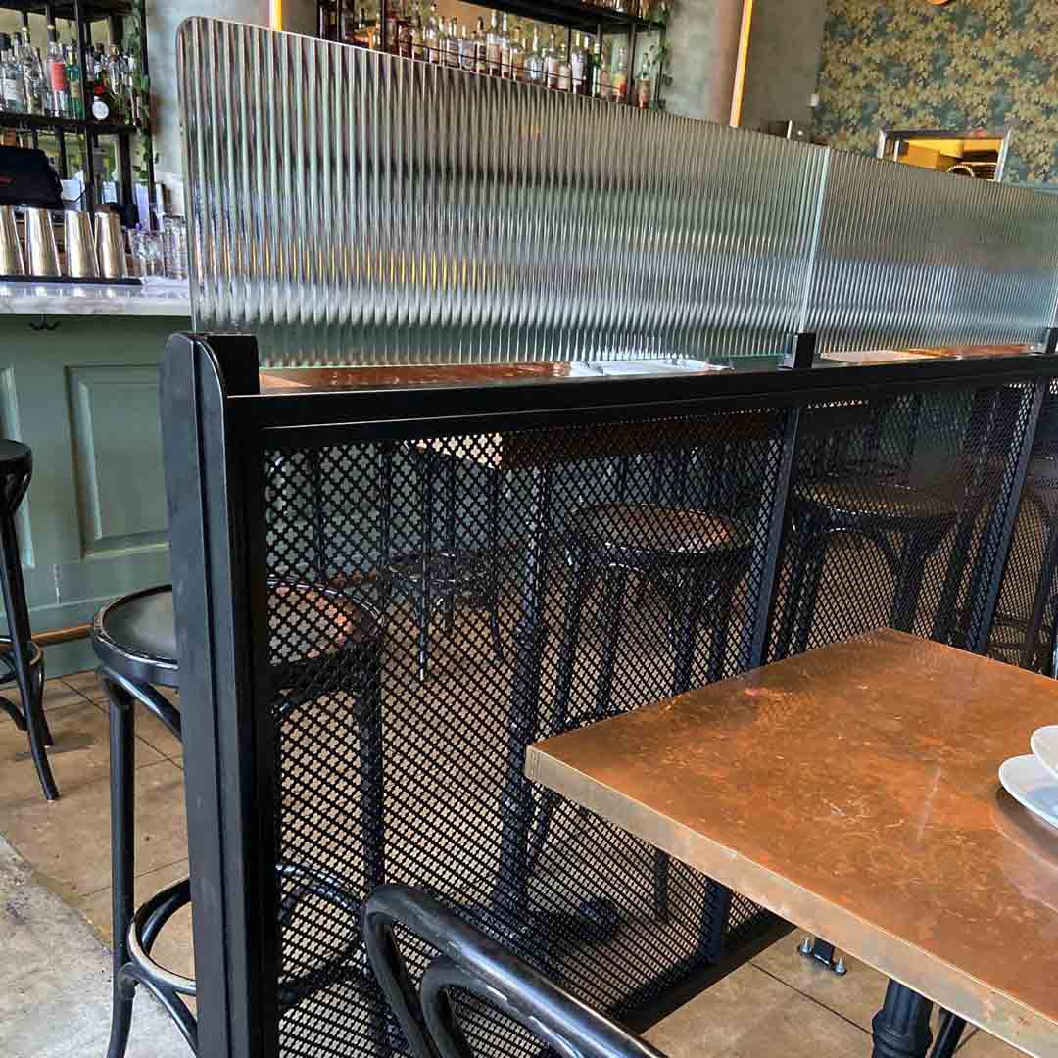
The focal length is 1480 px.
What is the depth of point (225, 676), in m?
2.097
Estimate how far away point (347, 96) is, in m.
2.125
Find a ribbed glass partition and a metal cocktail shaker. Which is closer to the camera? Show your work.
Ribbed glass partition: pixel (476, 215), depth ≈ 227.9 cm
Metal cocktail shaker: pixel (41, 242), depth ≈ 399.8 cm
Comparison: 227.9 < 399.8
Closer: ribbed glass partition
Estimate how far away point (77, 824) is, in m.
3.389
